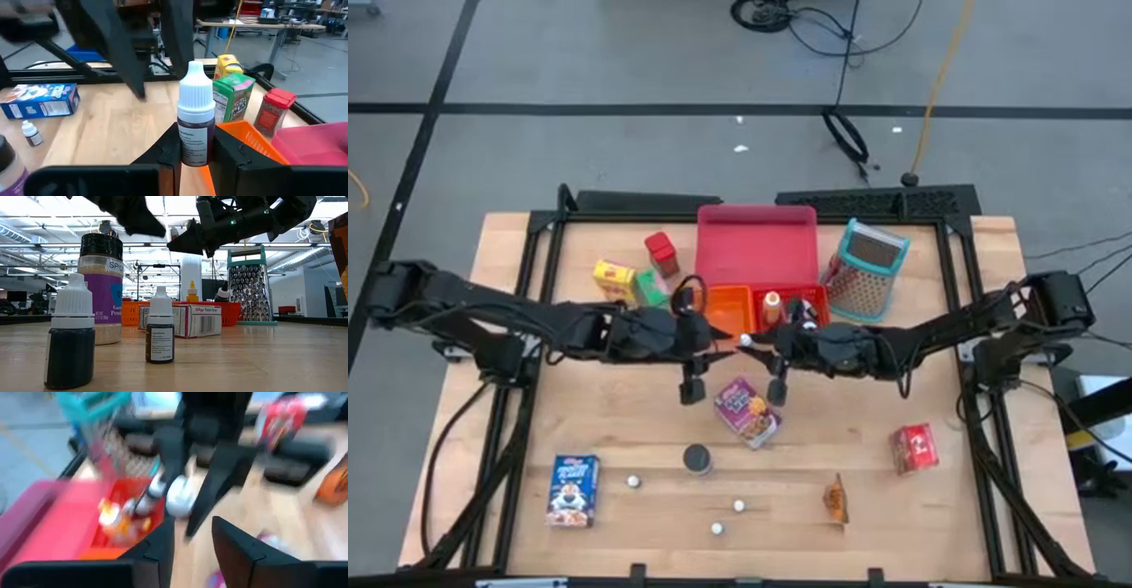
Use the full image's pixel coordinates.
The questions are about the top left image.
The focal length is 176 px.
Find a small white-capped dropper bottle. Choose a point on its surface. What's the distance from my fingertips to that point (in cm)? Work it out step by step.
Where the fingertips would meet: pixel (191, 129), depth: about 10.9 cm
Small white-capped dropper bottle: pixel (193, 122), depth: about 7.7 cm
Ahead = object depth - fingertip depth = 7.7 - 10.9 = -3.2 cm
Right of the fingertips: about -0.2 cm
Down from the fingertips: about -0.8 cm
Straight-line distance = sqrt(ahead^2 + right^2 + down^2) = sqrt((-3.2)^2 + (-0.2)^2 + (-0.8)^2) = 3.3 cm
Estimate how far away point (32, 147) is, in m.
0.300
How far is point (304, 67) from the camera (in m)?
3.043
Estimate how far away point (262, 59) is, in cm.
305.7
